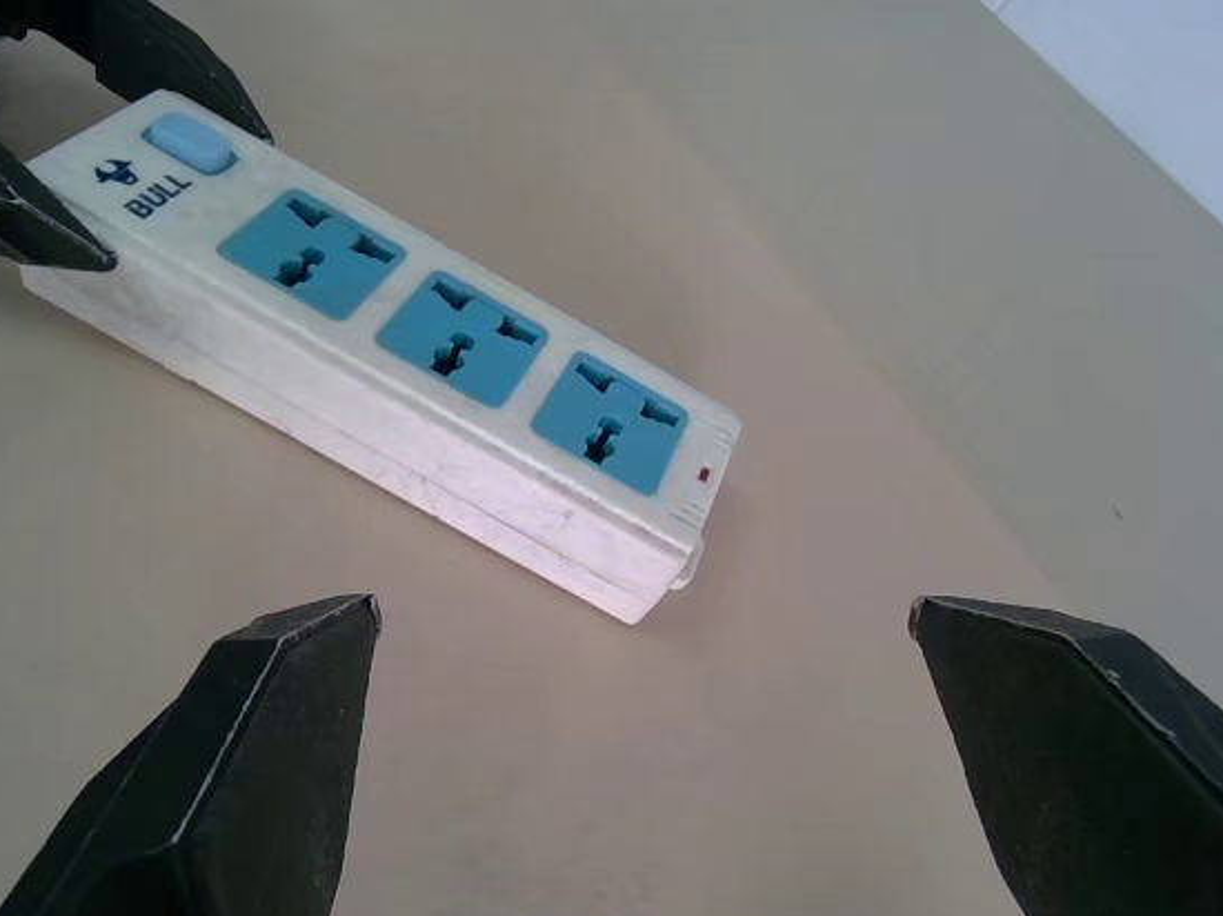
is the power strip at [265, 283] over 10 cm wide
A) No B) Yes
A
